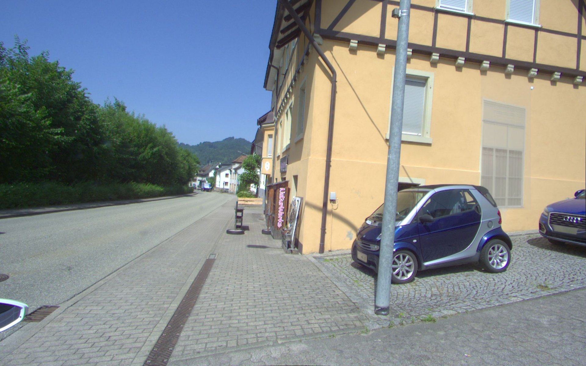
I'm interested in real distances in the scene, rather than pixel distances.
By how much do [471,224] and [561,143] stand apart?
6137 millimetres

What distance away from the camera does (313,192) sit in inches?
293

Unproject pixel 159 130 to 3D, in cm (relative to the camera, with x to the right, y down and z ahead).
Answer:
(-1840, -762, 4104)

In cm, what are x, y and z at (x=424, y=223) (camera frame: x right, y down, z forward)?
(217, 55, 497)

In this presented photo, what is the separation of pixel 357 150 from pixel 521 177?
15.6ft

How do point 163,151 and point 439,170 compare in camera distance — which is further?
point 163,151

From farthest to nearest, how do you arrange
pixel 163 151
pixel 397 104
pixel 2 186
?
pixel 163 151
pixel 2 186
pixel 397 104

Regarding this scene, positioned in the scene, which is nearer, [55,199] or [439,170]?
[439,170]

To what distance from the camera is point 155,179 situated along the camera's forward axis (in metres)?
44.5

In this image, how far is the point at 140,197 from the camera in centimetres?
3050

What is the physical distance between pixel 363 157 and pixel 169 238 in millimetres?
6110

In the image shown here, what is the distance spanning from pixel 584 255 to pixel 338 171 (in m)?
5.31

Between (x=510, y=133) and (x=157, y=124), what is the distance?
138 ft

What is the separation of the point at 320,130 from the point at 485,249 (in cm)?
423

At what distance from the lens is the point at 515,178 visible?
823cm

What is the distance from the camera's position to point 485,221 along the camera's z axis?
5.22 metres

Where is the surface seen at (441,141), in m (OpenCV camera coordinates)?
(3.95, -1.21, 7.99)

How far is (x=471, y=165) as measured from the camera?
26.8 ft

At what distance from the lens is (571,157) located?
28.5 feet

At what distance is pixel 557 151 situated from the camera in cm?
862

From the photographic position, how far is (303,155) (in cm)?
844

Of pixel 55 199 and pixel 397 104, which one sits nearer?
pixel 397 104

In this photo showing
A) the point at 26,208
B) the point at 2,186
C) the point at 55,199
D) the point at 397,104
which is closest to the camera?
the point at 397,104
